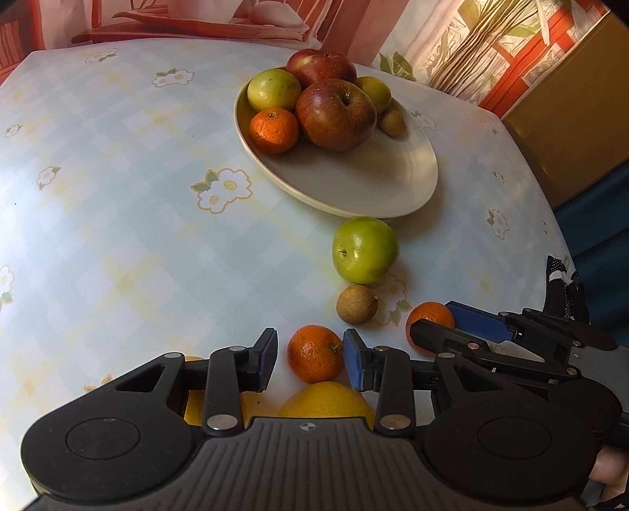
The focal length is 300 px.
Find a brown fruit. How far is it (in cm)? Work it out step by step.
Pixel: (357, 304)
Edge pixels: (337, 298), (376, 311)
Apparent span = √((376 - 337)² + (311 - 298)²) = 41 px
Real span ≈ 2.7 cm
Distance = focal length × real span / apparent span = 300 × 2.7 / 41 = 19.8 cm
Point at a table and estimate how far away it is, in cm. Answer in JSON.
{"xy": [117, 197], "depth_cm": 18.3}
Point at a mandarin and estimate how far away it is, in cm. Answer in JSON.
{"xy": [315, 354], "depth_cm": 15.4}
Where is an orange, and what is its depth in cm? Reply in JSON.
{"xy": [431, 317], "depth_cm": 19.1}
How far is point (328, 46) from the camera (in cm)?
42.6
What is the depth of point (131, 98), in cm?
21.7
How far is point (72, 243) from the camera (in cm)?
16.0
